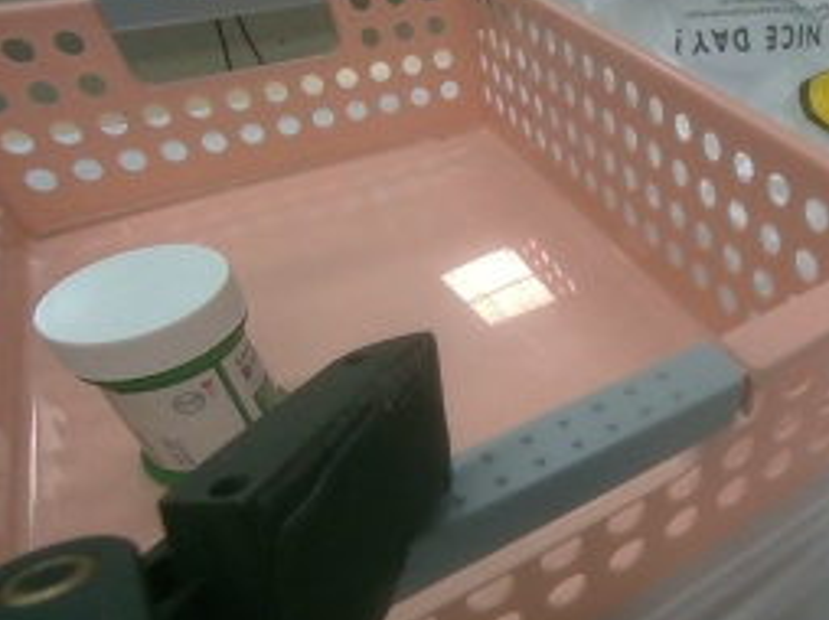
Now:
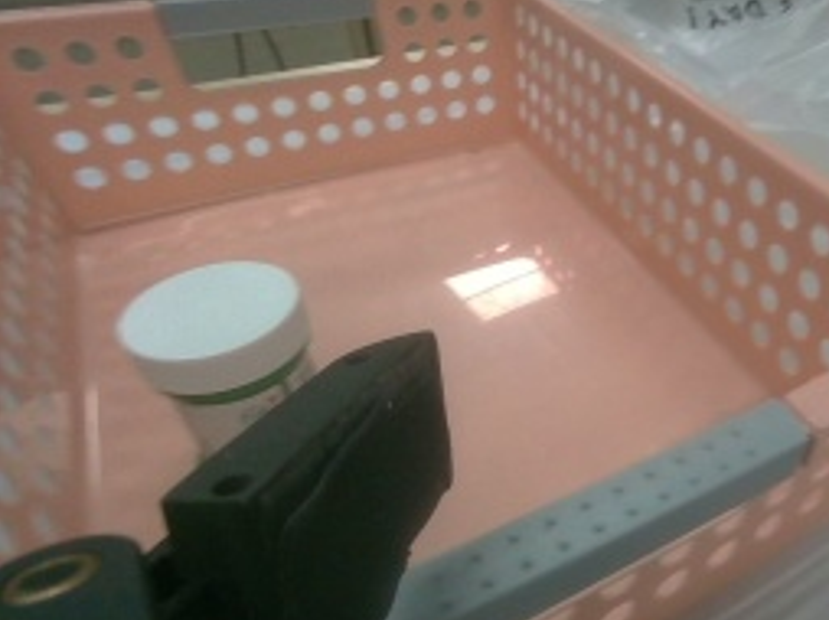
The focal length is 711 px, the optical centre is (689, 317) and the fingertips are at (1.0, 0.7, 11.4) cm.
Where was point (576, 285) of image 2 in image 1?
[547, 266]
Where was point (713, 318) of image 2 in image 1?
[681, 285]
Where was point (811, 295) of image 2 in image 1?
[773, 249]
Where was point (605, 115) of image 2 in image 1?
[563, 87]
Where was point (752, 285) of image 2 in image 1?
[715, 246]
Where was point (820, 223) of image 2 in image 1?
[775, 171]
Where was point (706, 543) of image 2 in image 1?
[659, 507]
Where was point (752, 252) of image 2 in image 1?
[712, 211]
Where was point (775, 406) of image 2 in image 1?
[707, 347]
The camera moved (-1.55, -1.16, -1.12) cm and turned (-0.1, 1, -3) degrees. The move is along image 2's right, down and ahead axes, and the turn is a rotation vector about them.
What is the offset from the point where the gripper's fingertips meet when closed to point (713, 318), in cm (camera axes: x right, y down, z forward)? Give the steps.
Same point in image 1: (681, 285)
Lens distortion: small
With the camera's turn undone = (681, 285) rotated by (0.1, -1, 3) degrees = (670, 283)
Parallax in x = 670 - 713 = -43 px
Pixels from centre = 670 - 689 = -19 px
Depth = (focal length * move right - pixels from centre * move ahead) / parallax = (711 * (-1.55) - (-19) * (-1.12)) / (-43) = (-1102.05 - 21.28) / (-43) = -1123.33 / (-43) = 26.1 cm
Right of the camera = (x - centre x) * depth / focal length = (713 - 689) * 26.1 / 711 = 0.9 cm
Down from the camera = (y - centre y) * depth / focal length = (318 - 317) * 26.1 / 711 = 0.0 cm
Offset = (right, down, depth) - fingertips = (0.9, 0.0, 26.1) - (1.0, 0.7, 11.4) = (-0.1, -0.7, 14.7) cm
Is that point where the fingertips would close? no
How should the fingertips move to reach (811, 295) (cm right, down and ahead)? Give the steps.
Same point in image 1: (773, 249)
Lens distortion: small
With the camera's turn undone = (773, 249) rotated by (0.1, -1, 3) degrees = (764, 252)
Parallax in x = 764 - 811 = -47 px
Pixels from centre = 764 - 689 = 75 px
Depth = (focal length * move right - pixels from centre * move ahead) / parallax = (711 * (-1.55) - 75 * (-1.12)) / (-47) = (-1102.05 - (-84)) / (-47) = -1018.05 / (-47) = 21.7 cm
Right of the camera = (x - centre x) * depth / focal length = (811 - 689) * 21.7 / 711 = 3.7 cm
Down from the camera = (y - centre y) * depth / focal length = (295 - 317) * 21.7 / 711 = -0.7 cm
Offset = (right, down, depth) - fingertips = (3.7, -0.7, 21.7) - (1.0, 0.7, 11.4) = (2.7, -1.4, 10.3) cm
Is that point where the fingertips would close? no
